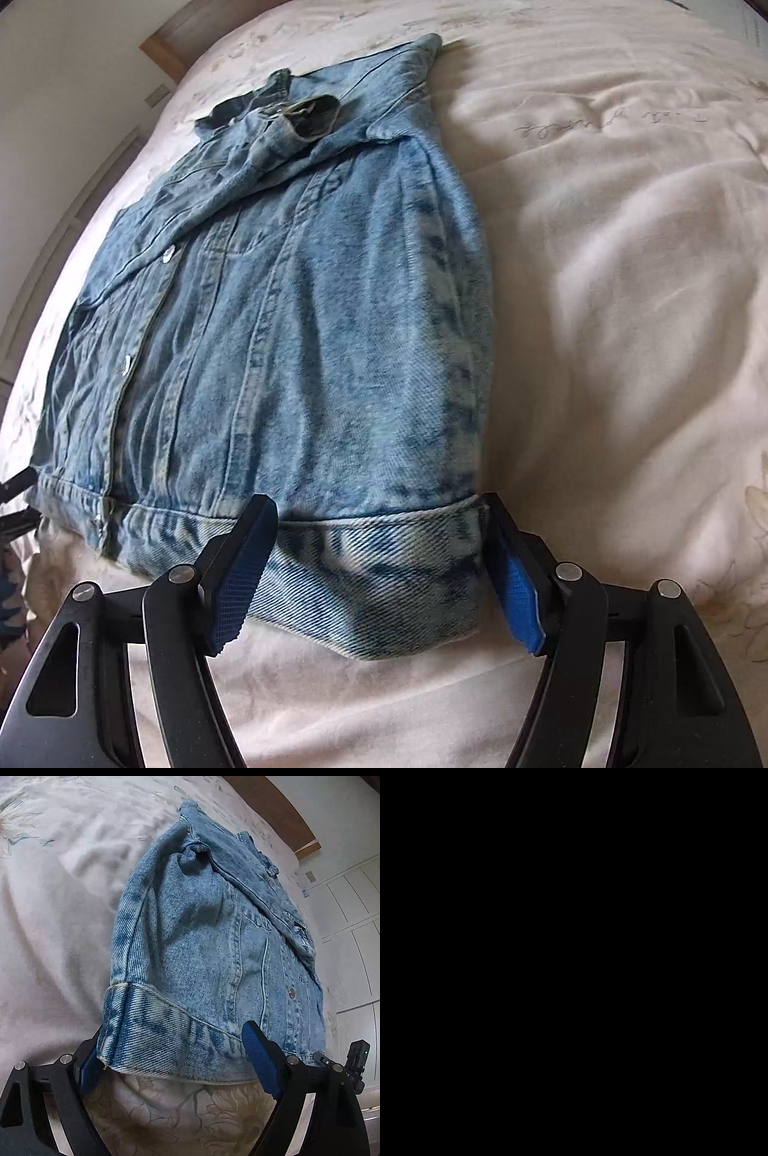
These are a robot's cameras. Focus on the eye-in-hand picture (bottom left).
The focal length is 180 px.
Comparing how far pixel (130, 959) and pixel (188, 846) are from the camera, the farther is pixel (188, 846).
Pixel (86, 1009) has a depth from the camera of 8.6 cm.
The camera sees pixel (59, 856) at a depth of 9.1 cm.
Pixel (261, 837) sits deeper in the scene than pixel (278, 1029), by 75.1 cm.
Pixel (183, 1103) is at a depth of 10.2 cm.
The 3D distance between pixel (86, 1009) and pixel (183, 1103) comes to 9.3 cm.
